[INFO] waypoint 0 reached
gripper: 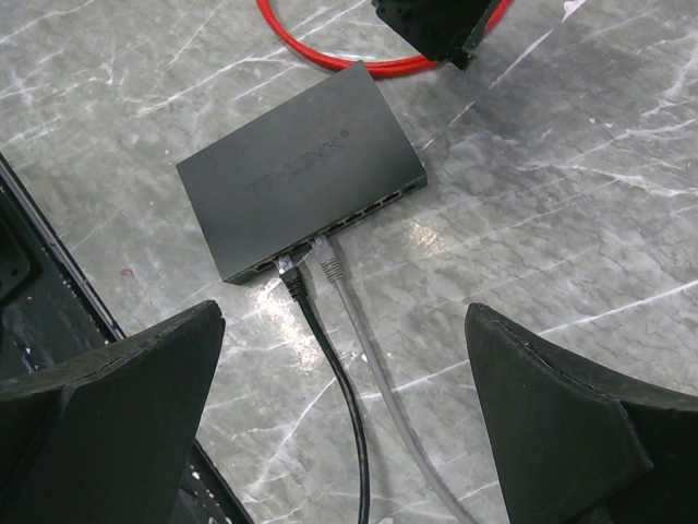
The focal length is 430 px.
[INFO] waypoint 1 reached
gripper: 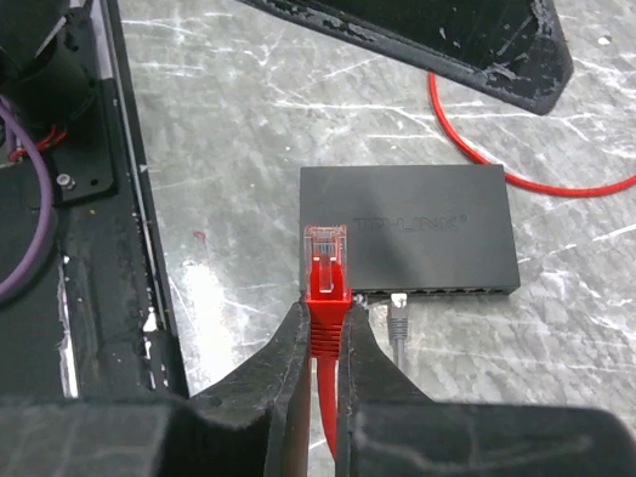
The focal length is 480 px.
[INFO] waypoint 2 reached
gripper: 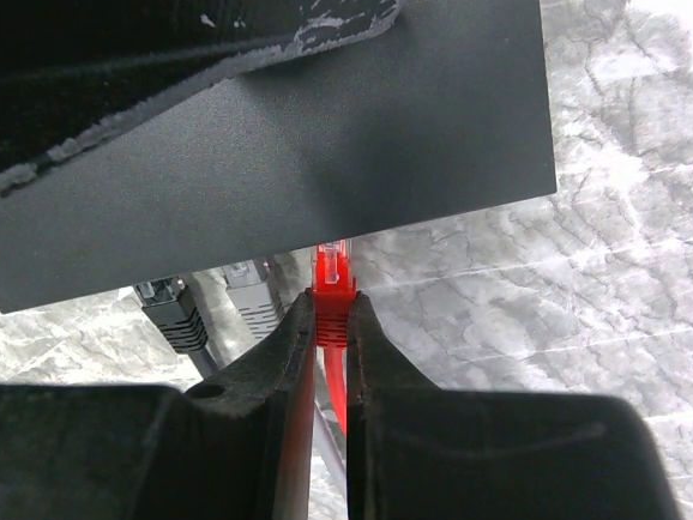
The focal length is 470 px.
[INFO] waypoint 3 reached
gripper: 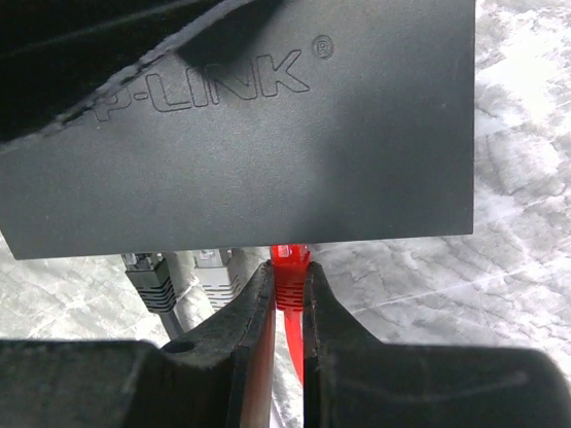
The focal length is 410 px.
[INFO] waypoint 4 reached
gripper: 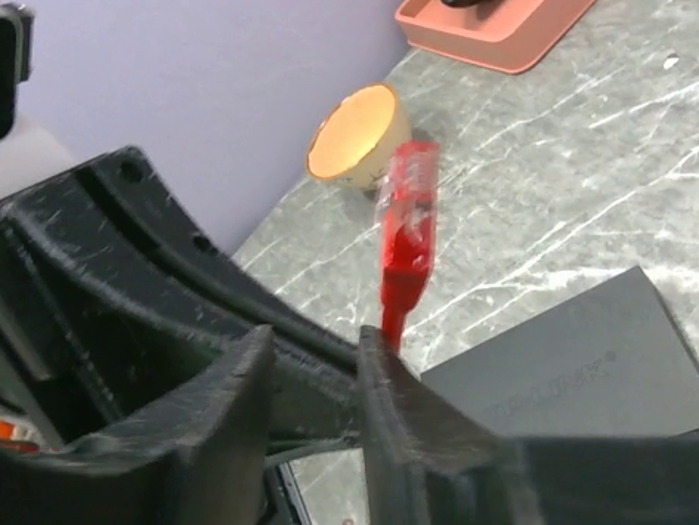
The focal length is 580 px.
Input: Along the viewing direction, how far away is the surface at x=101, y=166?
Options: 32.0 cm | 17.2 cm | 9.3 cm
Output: 17.2 cm
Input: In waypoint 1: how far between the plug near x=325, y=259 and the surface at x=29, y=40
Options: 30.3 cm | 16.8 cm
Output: 30.3 cm
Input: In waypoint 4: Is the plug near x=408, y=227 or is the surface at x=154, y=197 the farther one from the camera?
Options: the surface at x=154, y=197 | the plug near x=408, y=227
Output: the surface at x=154, y=197
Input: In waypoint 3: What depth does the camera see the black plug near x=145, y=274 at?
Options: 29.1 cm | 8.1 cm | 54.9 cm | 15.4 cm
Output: 15.4 cm
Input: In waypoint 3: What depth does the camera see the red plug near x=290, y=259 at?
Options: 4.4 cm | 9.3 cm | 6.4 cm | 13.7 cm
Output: 13.7 cm
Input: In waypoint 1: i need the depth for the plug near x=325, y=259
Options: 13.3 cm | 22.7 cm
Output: 13.3 cm
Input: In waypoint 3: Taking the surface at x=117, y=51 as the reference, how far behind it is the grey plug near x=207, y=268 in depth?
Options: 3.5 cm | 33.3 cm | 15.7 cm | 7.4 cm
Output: 7.4 cm
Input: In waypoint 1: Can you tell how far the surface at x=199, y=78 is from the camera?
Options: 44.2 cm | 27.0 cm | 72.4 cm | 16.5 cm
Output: 44.2 cm
